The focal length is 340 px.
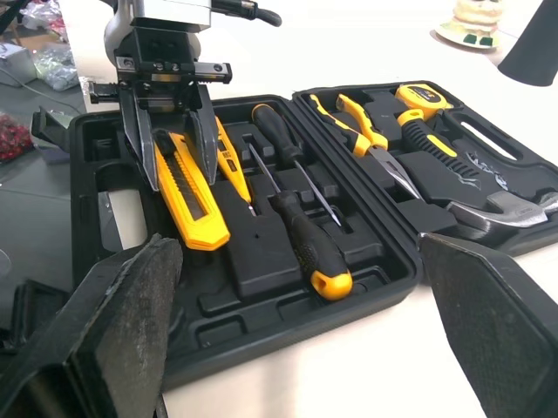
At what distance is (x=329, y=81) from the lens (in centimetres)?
43.7

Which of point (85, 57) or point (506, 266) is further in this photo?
point (85, 57)

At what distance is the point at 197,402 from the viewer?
0.535 feet

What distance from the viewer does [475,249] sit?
7.6 centimetres

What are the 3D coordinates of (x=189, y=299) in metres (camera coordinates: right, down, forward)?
(-0.051, 0.051, 0.195)

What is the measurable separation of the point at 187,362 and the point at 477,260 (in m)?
0.13

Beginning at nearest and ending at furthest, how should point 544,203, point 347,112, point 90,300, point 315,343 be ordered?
1. point 90,300
2. point 315,343
3. point 544,203
4. point 347,112

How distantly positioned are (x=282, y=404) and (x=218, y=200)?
13.1 centimetres

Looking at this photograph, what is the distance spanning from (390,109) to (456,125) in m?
0.07

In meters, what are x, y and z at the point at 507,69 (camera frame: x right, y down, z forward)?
(0.360, -0.223, 0.527)

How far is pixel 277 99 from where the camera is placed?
1.095ft

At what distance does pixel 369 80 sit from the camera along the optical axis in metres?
0.45

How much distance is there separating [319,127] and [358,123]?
0.05 m

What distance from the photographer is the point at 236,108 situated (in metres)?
0.32

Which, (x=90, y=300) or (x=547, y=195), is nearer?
(x=90, y=300)

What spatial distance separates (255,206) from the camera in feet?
0.79

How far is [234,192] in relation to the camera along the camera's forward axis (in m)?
0.24

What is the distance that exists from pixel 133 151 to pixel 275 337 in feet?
0.47

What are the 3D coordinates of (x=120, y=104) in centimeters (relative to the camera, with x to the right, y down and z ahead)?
(-10.1, -6.8, 21.7)

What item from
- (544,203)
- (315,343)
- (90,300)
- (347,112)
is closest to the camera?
(90,300)

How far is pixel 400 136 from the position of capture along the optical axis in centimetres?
32.1

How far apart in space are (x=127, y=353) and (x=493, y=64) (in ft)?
2.24

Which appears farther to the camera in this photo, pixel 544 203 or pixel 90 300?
pixel 544 203
